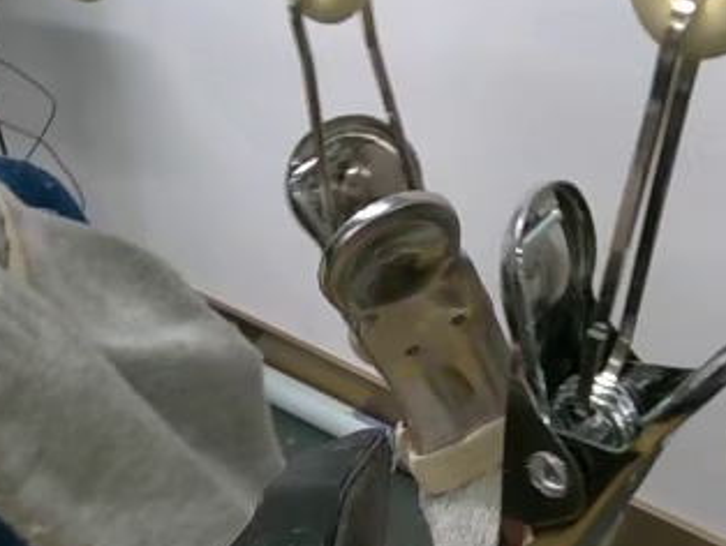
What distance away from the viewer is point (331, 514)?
0.078 metres

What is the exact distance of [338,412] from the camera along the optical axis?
1155 millimetres

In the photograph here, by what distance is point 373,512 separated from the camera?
0.287ft

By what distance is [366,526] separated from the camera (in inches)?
3.32
